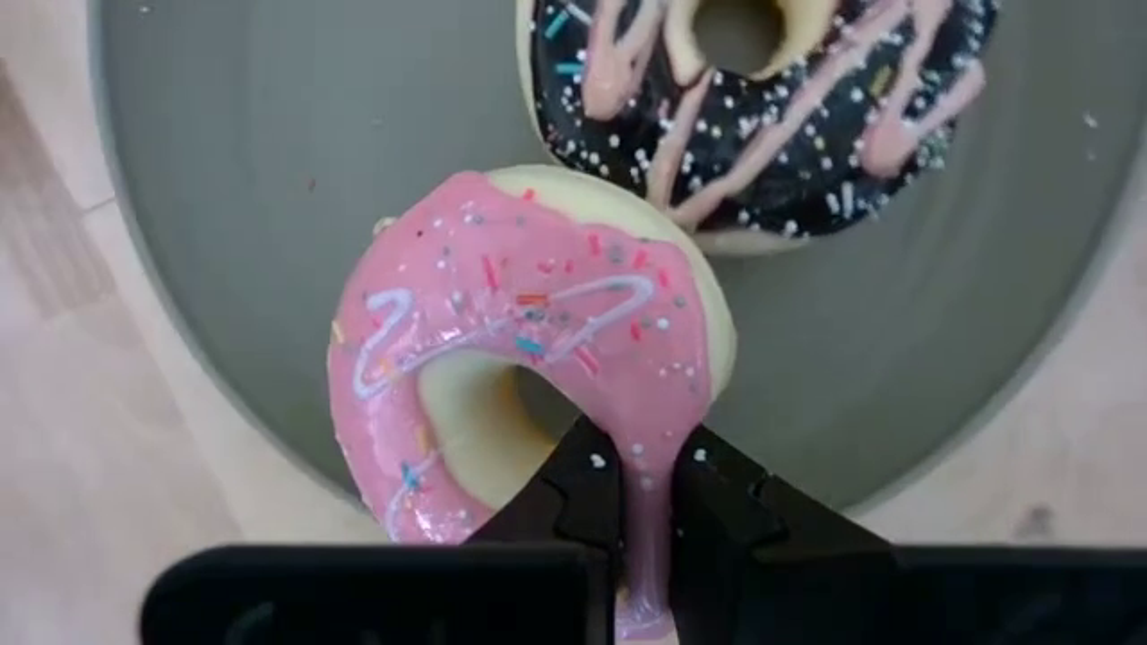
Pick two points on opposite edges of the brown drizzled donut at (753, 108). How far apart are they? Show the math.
Actual size ≈ 7.4 cm
Opposite edges: (536, 127), (956, 127)
Size in pixels = 956 − 536 = 420 px
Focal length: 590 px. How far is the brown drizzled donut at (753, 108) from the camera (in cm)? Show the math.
Depth = focal length × actual size / size in pixels = 590 × 7.4 / 420 = 10.4 cm
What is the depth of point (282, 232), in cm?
14.2
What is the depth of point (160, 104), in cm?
13.7
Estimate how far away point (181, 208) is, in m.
0.139
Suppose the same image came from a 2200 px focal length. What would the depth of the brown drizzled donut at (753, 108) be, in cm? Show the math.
Depth = focal length × actual size / size in pixels = 2200 × 7.4 / 420 = 38.8 cm
